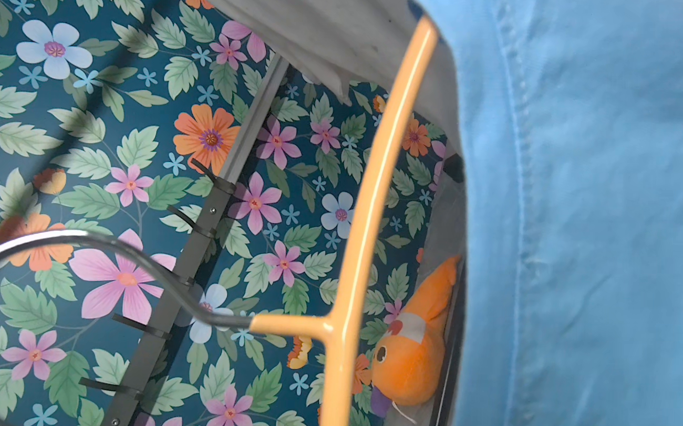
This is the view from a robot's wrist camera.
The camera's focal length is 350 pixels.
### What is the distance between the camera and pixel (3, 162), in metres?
Roughly 0.462 m.

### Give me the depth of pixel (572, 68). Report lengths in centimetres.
Its depth is about 8.5 cm.

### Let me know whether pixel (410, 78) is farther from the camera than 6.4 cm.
yep

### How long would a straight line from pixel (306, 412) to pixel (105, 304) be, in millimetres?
Close to 334 mm.

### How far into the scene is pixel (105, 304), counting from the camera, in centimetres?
Maybe 46.5 cm.

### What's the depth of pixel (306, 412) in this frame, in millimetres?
Approximately 545 mm.

